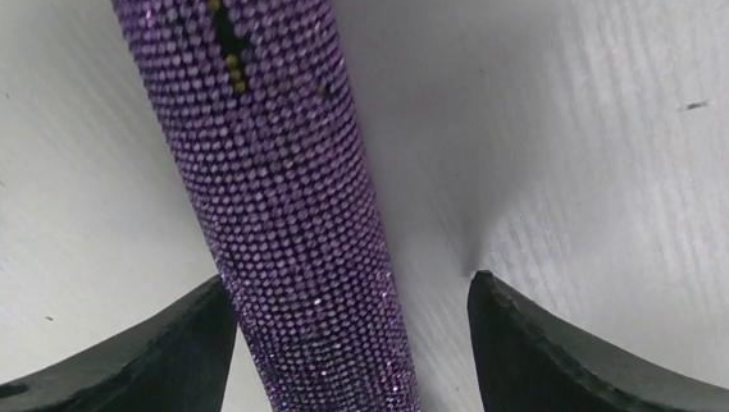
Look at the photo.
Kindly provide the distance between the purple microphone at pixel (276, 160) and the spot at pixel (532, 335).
My estimate is 5.7 centimetres.

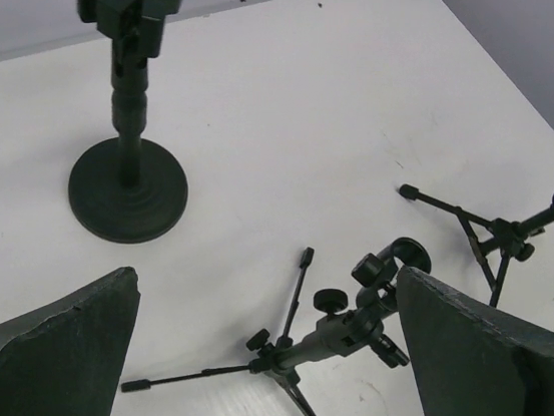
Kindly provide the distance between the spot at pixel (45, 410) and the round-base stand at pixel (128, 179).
My estimate is 32.7 centimetres.

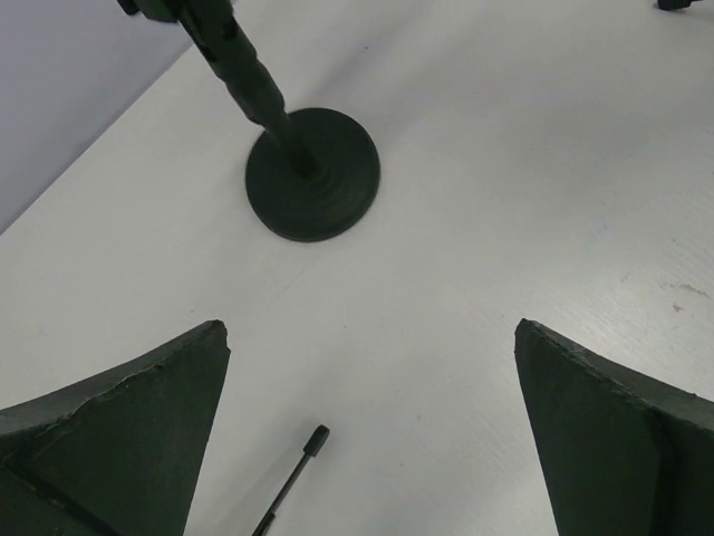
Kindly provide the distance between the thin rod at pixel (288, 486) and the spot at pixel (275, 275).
My estimate is 15.6 centimetres.

